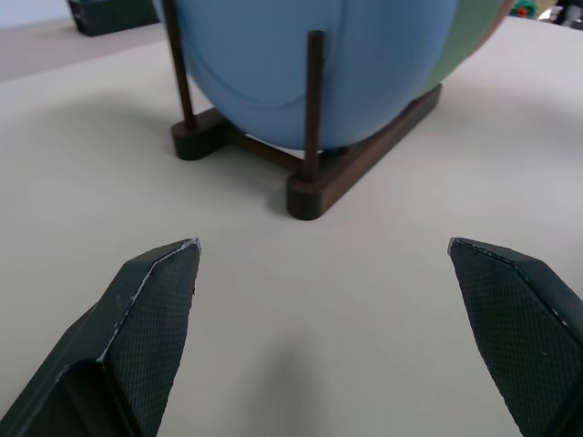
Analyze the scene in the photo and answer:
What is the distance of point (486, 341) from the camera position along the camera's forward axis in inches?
3.28

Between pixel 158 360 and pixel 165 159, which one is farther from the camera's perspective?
pixel 165 159

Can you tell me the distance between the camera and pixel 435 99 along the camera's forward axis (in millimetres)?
326

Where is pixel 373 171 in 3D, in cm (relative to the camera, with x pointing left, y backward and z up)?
(-6.0, -26.4, 3.6)

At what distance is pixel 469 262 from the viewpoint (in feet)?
0.302

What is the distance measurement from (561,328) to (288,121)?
0.170 m

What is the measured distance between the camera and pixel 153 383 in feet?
0.225

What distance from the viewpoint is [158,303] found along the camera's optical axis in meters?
0.074

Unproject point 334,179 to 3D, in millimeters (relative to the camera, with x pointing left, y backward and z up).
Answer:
(-26, -216, 24)

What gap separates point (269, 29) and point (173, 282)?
0.469 feet

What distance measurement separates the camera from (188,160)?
0.884 ft

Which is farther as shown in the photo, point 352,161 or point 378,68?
point 352,161

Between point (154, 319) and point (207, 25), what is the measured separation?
18.3 cm

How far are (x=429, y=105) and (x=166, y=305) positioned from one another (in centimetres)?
30.8

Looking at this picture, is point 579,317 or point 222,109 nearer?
point 579,317

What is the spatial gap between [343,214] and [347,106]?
0.072 meters

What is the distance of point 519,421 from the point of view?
0.071 meters

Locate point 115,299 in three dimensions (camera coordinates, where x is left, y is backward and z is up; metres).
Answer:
(0.032, -0.065, -0.014)

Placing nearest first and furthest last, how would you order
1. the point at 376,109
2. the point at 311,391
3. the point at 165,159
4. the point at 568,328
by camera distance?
1. the point at 568,328
2. the point at 311,391
3. the point at 376,109
4. the point at 165,159

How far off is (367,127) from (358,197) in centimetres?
5.6

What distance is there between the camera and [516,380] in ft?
0.236

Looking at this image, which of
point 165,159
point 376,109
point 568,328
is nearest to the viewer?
point 568,328

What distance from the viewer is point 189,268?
0.313 feet
